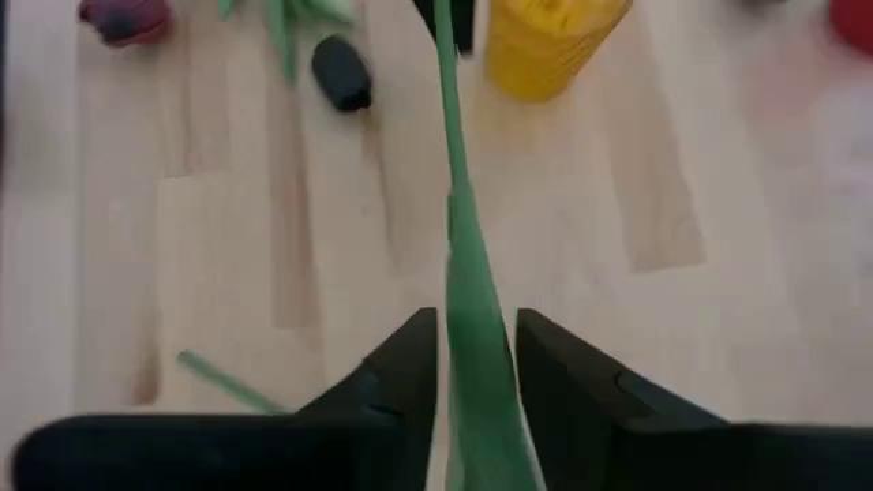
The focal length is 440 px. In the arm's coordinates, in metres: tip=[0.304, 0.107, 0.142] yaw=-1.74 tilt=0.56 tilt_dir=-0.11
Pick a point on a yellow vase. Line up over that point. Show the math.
Yellow vase: at (547, 33)
Going straight down, the gripper lands at: (481, 323)
Error right in the image ≈ 0.038 m
Error up in the image ≈ 0.141 m
Image right, in the arm's axes = (cos(yaw), sin(yaw)) = (cos(-1.74), sin(-1.74)) = (-0.168, -0.986)
Image up, in the arm's axes = (-sin(yaw), cos(yaw)) = (0.986, -0.168)
Move = error right × image right + error up × image up = 0.038 × (-0.168, -0.986) + 0.141 × (0.986, -0.168) = (0.133, -0.061) m
Goal = tip + move = (0.304, 0.107) + (0.133, -0.061) = (0.437, 0.046) m
Length of the move = √(0.133² + (-0.061)²) = 0.146 m
Lined up before moving (within 0.02 m)? 0.146 ≥ 0.02, so no
